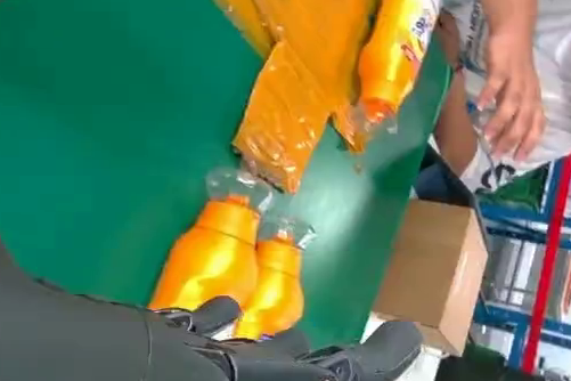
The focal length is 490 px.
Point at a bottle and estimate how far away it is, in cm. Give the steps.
Pixel: (210, 269)
Opposite edges: (185, 233), (256, 266)
Size in the image = √((256 - 185)² + (266 - 233)²) = 78 px
Actual size ≈ 6.5 cm
Depth = focal length × actual size / size in the image = 490 × 6.5 / 78 = 40.8 cm
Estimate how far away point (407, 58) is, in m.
0.59
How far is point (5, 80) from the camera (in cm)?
28.3
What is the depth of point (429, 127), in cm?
86.3
